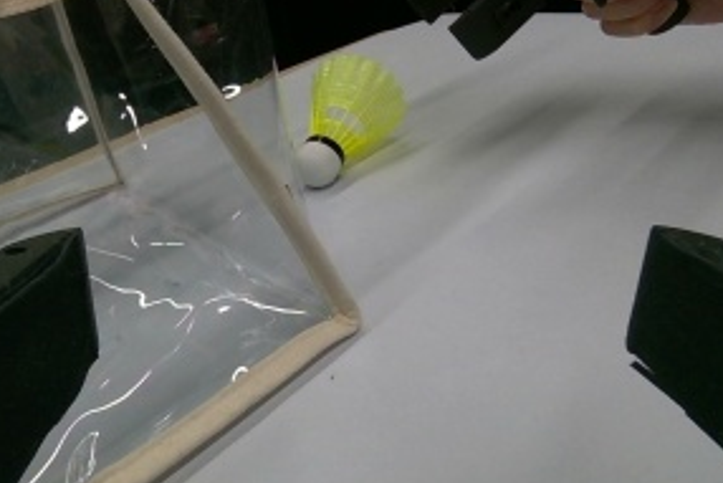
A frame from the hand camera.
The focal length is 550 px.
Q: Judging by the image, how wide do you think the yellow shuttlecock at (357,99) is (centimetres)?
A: Around 5.0 centimetres across.
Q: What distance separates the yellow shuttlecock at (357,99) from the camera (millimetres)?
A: Estimated at 335 millimetres.
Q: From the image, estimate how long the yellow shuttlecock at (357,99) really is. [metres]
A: I'd put the yellow shuttlecock at (357,99) at 0.072 metres.
